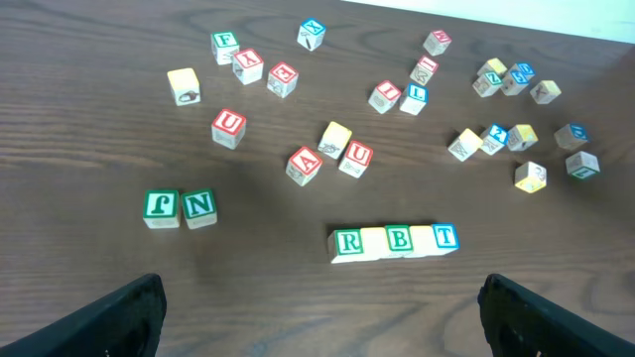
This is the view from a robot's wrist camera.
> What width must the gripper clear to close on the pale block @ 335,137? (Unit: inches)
1.2 inches
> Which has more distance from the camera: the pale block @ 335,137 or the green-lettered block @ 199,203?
The pale block
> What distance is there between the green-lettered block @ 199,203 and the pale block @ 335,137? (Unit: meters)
0.178 meters
